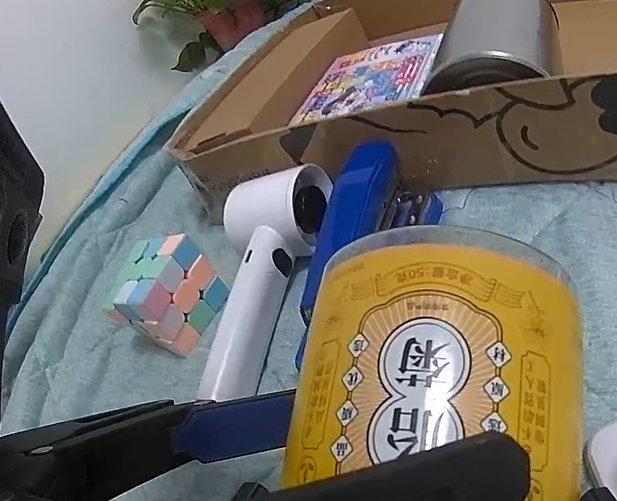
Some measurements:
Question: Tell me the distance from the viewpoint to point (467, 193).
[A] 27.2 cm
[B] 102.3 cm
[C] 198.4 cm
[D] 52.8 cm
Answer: A

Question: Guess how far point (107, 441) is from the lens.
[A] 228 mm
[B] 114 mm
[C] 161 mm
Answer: B

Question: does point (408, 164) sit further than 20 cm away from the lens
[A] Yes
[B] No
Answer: A

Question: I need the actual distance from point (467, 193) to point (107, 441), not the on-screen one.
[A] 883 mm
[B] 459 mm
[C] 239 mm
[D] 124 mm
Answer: C

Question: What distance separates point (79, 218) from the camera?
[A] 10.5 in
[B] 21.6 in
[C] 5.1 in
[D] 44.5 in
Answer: B

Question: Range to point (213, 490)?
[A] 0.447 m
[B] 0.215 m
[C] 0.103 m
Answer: B

